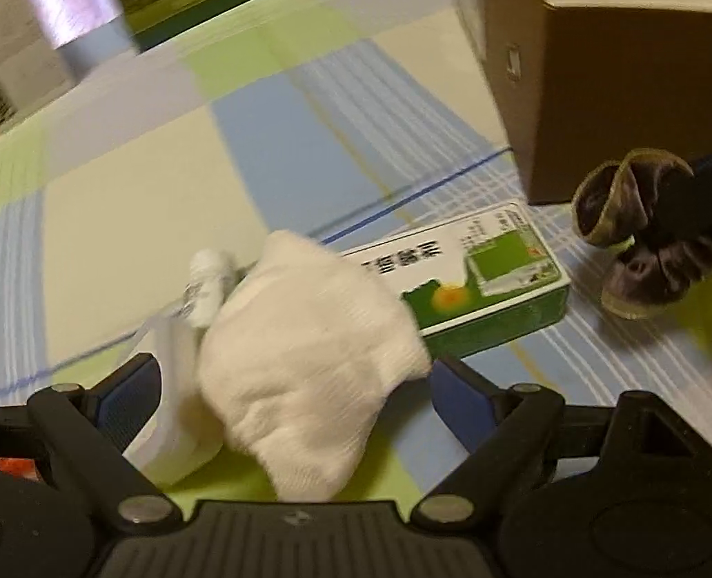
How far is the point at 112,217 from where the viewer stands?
0.311m

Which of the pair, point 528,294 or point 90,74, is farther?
point 90,74

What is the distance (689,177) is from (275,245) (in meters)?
0.166

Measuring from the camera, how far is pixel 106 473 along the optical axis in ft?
0.220

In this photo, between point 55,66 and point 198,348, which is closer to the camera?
point 198,348

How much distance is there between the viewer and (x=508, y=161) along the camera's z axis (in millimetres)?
297

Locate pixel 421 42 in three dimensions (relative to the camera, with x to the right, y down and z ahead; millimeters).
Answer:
(57, -197, 381)

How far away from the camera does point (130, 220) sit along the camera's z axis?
0.308 m

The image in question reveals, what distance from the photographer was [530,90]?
8.91 inches

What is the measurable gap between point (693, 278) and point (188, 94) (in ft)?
1.237

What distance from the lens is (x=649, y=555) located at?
0.051 m

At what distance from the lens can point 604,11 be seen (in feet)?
0.570

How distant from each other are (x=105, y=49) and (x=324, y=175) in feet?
1.128

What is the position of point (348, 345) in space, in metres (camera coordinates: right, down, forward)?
(-0.003, 0.020, 0.180)

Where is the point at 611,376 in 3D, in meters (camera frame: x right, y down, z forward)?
(0.117, 0.042, 0.213)

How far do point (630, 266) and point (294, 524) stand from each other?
17.2cm

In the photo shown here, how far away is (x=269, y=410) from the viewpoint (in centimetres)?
16.2

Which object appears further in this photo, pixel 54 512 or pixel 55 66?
pixel 55 66

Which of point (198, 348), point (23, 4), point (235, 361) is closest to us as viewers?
point (235, 361)

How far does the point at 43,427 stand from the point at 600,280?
244 mm

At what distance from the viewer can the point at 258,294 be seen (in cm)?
19.1

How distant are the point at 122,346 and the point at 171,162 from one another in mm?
145

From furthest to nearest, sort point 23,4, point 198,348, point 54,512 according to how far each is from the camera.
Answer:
point 23,4 > point 198,348 > point 54,512
